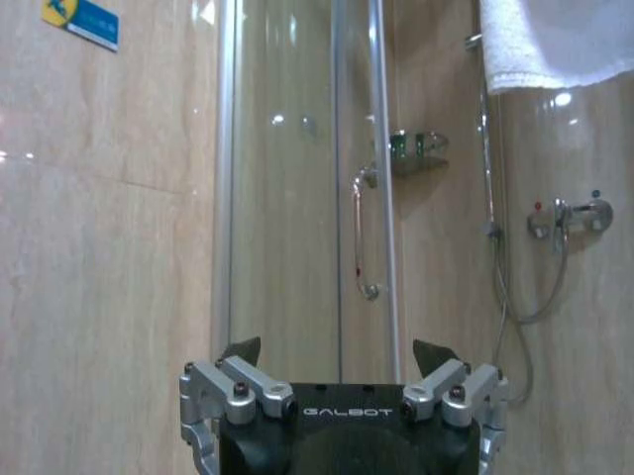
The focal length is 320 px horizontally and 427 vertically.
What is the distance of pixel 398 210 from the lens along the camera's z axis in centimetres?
137.3

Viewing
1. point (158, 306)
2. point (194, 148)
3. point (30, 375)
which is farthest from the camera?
point (194, 148)

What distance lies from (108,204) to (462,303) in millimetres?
1122

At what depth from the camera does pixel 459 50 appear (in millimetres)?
1278

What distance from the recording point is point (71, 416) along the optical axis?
0.581m

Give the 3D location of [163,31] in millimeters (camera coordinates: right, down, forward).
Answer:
(-375, -369, 758)

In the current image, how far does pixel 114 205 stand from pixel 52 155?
117 mm

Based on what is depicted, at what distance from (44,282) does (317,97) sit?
55.6 centimetres

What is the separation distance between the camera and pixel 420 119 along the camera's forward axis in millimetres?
1382

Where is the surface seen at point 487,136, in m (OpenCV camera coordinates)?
(0.602, -0.281, 1.170)

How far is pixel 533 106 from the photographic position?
1091 millimetres

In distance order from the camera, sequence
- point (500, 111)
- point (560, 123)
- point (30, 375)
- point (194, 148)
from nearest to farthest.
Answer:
point (30, 375) < point (194, 148) < point (560, 123) < point (500, 111)

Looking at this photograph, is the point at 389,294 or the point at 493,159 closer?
the point at 389,294

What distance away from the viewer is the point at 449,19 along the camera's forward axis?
1318mm

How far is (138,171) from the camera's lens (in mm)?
693

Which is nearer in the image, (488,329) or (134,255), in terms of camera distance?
(134,255)

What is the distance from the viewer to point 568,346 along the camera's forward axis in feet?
3.191

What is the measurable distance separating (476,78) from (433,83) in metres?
0.186

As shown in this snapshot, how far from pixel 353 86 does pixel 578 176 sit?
85.3cm

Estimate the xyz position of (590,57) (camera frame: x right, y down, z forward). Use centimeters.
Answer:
(36.1, -18.3, 43.3)

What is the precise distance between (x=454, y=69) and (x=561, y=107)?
15.63 inches

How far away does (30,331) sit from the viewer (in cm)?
55.2

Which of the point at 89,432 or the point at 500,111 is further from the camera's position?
the point at 500,111
